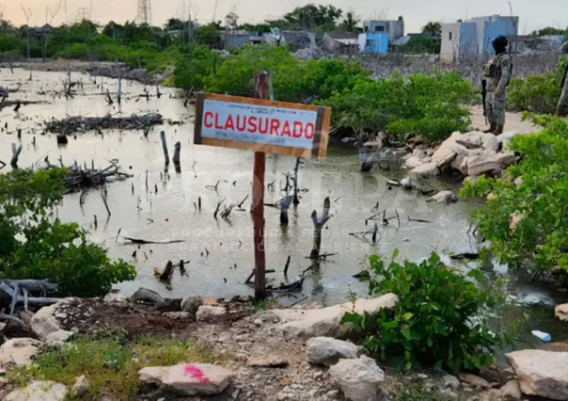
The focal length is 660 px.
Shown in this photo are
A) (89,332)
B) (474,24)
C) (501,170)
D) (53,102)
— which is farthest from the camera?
(474,24)

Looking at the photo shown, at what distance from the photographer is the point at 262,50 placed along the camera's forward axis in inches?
830

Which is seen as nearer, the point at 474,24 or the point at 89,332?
the point at 89,332

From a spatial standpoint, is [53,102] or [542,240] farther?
[53,102]

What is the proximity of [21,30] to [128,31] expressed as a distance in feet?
31.7

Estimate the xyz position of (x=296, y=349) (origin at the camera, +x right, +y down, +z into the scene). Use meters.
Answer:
(0.08, 0.93, 4.13)

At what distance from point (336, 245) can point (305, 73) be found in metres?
10.7

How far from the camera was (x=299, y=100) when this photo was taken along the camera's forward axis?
18359mm

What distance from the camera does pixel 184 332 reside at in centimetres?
448

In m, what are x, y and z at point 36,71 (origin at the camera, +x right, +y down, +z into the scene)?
(-15.96, -8.33, 42.59)

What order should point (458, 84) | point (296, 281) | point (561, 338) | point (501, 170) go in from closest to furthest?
point (561, 338) → point (296, 281) → point (501, 170) → point (458, 84)

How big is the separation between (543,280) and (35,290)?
15.5 feet

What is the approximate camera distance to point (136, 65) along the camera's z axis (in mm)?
44219

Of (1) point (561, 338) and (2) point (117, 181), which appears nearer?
(1) point (561, 338)

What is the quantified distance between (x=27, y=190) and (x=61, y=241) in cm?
53

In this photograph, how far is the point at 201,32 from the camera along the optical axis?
46.3 m

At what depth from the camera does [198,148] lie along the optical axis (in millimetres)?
14695

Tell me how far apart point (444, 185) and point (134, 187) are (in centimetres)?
519

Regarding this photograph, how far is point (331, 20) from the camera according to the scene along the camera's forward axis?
64875 mm

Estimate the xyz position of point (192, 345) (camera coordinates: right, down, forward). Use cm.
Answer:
(-57, 91, 413)

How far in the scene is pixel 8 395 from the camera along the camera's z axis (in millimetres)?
3377

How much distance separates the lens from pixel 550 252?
216 inches

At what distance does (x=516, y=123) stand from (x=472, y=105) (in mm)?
4732
